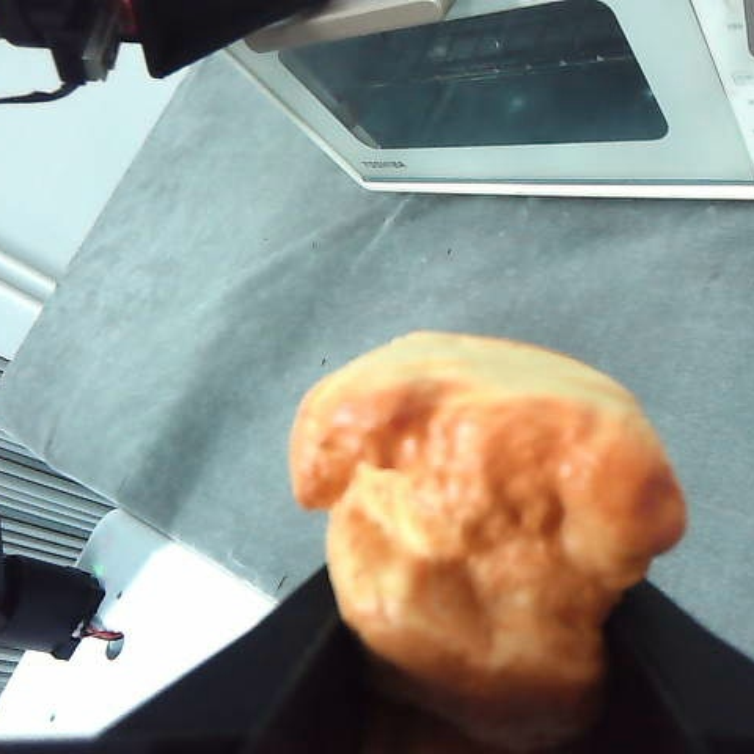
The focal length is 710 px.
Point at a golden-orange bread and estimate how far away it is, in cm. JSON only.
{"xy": [492, 478], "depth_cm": 7.8}
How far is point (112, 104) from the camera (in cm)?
141.6
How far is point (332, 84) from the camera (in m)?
0.44
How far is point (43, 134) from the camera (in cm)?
134.6
